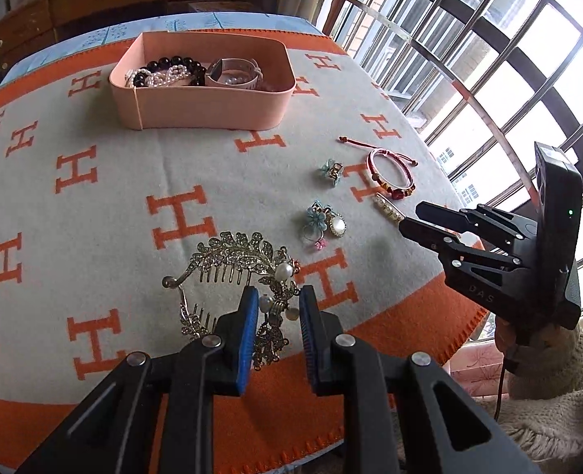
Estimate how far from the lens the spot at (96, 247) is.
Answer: about 5.6 in
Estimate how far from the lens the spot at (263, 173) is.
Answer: about 8.1 in
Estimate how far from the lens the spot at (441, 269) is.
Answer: about 9.0 in
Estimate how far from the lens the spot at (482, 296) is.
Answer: about 5.0 in
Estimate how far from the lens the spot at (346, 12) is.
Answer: about 24.7 in
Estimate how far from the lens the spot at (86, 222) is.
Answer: about 5.6 in
